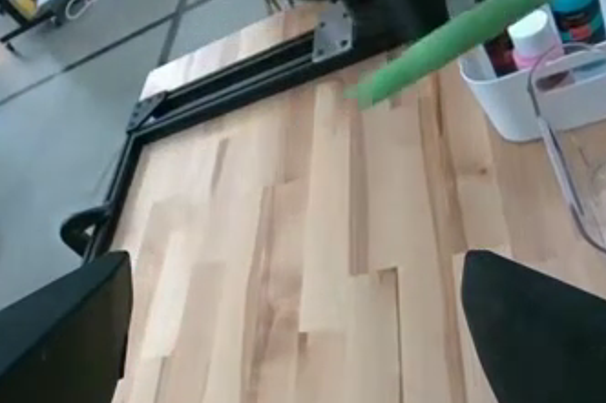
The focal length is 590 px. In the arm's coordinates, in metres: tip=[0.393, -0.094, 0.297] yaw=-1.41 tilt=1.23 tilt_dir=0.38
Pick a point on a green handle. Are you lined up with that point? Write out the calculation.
Green handle: at (471, 19)
Going straight down, the gripper lands: below the image
Offset right in the image ≈ 0.049 m
Offset up in the image ≈ 0.088 m
Image right, in the arm's axes = (cos(yaw), sin(yaw)) = (cos(-1.41), sin(-1.41)) = (0.160, -0.987)
Image up, in the arm's axes = (-sin(yaw), cos(yaw)) = (0.987, 0.160)
Move = offset right * image right + offset up * image up = 0.049 * (0.160, -0.987) + 0.088 * (0.987, 0.160) = (0.095, -0.034) m
Goal = tip + move = (0.393, -0.094) + (0.095, -0.034) = (0.488, -0.128) m
Length of the move = sqrt(0.095^2 + (-0.034)^2) = 0.101 m
Lined up (within 0.02 m)? 0.101 >= 0.02, so no
